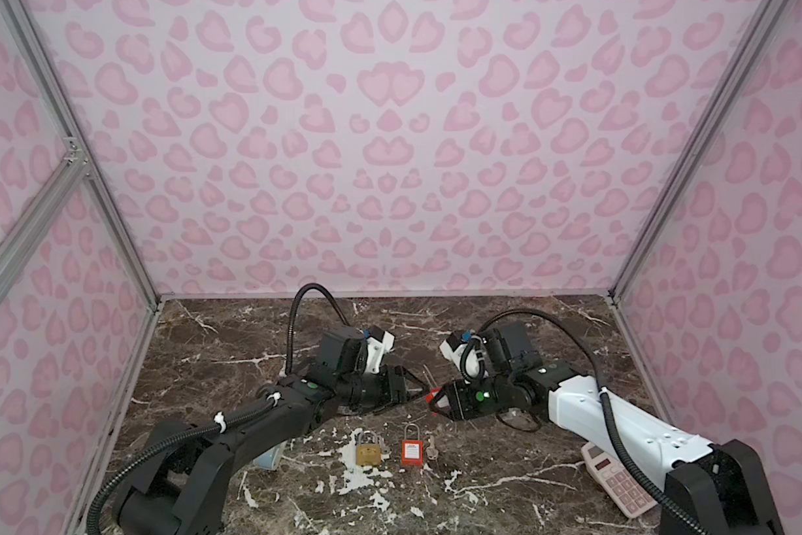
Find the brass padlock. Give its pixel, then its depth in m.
(367, 451), 0.946 m
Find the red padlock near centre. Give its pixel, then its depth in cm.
(413, 450), 94.1 cm
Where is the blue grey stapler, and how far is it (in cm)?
(265, 462), 92.1 cm
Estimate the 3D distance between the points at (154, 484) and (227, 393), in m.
0.565
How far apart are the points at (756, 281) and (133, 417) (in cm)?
120.6
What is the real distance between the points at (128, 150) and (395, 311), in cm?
66.7
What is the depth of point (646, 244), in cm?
111.8
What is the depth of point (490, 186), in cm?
104.0
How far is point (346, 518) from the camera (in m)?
0.877
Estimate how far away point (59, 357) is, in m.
0.921
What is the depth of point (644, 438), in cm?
51.3
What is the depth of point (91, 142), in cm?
94.9
